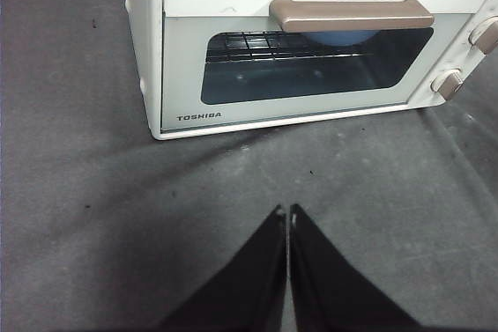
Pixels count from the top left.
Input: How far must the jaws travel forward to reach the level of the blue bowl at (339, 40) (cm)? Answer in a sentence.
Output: Counting only the direction the gripper points, the blue bowl at (339, 40) is ahead of the jaw tips by 28.3 cm.
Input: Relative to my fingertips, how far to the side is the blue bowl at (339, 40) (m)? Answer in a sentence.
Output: In the left-right direction, the blue bowl at (339, 40) is displaced from the claw by 0.048 m right.
